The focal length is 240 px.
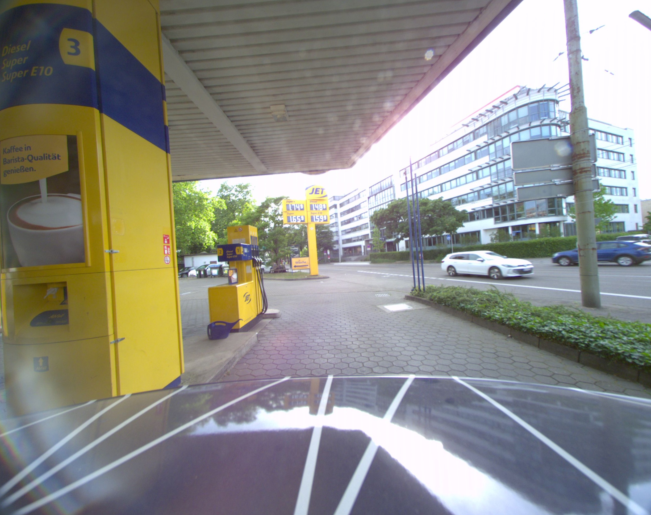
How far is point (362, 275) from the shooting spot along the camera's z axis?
2203cm

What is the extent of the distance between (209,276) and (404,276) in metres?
23.4

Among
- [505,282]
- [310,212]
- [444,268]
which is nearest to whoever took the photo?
[505,282]

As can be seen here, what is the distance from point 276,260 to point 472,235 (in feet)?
122

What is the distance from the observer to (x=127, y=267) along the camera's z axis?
2.23 metres

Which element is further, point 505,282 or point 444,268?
point 444,268

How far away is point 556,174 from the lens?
6.01 meters

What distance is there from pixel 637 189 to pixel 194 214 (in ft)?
261

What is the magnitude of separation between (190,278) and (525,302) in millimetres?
30295

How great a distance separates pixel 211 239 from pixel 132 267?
3929cm

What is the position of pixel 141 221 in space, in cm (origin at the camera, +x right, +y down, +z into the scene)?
(-180, -35, 242)

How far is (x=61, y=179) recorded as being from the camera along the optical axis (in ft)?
5.97

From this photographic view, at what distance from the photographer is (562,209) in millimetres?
30074

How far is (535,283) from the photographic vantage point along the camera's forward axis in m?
10.9

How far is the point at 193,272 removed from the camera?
29069mm

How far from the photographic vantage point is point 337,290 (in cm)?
1275

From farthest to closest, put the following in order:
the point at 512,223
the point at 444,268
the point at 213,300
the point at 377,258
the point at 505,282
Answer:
1. the point at 377,258
2. the point at 512,223
3. the point at 444,268
4. the point at 505,282
5. the point at 213,300

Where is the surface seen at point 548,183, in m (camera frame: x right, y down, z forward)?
(5.75, -1.89, 6.07)

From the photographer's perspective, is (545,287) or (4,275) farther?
(545,287)

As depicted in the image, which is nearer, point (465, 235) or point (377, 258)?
point (465, 235)

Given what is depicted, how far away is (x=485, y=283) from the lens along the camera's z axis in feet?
39.5

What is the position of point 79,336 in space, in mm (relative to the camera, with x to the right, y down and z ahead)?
(-1822, 585, 1846)

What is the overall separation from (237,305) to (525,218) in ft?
128
